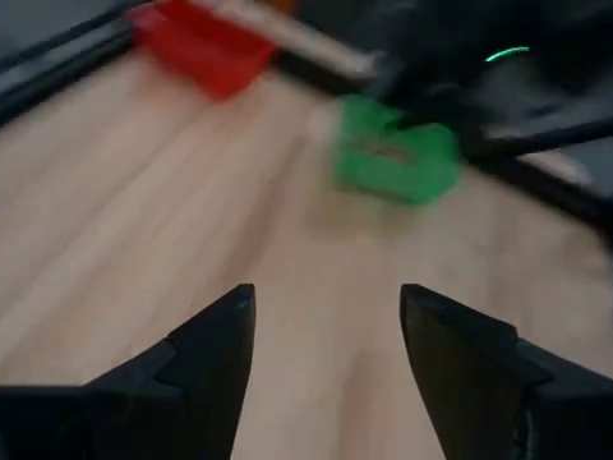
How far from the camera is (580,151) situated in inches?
26.65

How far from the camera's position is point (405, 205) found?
52.2 centimetres

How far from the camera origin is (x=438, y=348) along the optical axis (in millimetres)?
85

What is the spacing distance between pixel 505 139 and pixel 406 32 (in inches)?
11.61

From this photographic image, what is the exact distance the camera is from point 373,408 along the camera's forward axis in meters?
0.330

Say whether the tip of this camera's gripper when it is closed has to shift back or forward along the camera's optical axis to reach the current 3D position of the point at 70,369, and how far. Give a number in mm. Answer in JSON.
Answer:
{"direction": "forward", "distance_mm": 164}

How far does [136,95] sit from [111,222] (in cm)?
20.4

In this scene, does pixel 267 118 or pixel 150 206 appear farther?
pixel 267 118

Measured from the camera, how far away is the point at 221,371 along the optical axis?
0.238 feet

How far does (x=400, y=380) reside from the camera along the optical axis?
35.6 cm

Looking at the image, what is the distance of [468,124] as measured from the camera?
385 mm

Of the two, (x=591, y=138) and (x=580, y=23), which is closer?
(x=580, y=23)

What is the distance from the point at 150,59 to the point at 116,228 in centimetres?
29.9

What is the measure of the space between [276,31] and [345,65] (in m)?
0.132

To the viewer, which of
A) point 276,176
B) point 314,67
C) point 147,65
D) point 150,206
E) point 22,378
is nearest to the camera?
point 22,378

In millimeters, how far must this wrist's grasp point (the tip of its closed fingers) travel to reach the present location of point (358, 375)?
258

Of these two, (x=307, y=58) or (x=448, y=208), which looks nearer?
(x=448, y=208)

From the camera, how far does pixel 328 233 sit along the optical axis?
0.445m

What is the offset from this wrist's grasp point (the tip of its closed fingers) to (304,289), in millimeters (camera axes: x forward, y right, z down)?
(275, -10, 35)

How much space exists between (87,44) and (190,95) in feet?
0.458

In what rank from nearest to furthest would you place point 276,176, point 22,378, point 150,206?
point 22,378, point 150,206, point 276,176

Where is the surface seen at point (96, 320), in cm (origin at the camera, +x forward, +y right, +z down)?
(30.2, -15.6, 6.7)

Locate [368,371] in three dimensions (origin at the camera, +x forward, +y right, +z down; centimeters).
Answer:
(35.1, 5.2, 12.0)

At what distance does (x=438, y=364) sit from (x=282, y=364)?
0.260 meters

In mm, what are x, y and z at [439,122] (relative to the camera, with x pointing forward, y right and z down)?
(407, 130, -105)

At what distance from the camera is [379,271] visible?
0.432m

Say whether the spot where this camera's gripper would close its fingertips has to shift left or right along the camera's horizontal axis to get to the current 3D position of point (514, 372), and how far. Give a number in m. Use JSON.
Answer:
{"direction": "right", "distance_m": 0.024}
